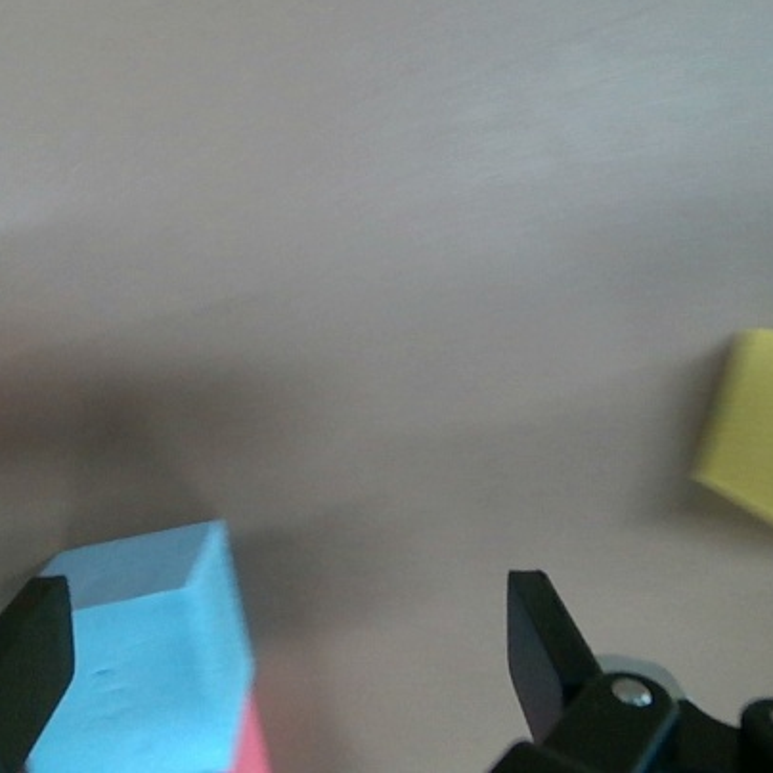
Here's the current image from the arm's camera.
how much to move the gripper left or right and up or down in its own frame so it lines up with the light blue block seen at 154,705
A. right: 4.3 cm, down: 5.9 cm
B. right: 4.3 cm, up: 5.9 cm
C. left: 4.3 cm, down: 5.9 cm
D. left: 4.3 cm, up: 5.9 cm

C

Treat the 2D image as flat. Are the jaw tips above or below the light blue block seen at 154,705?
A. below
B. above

B

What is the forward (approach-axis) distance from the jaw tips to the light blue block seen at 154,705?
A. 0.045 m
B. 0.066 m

A

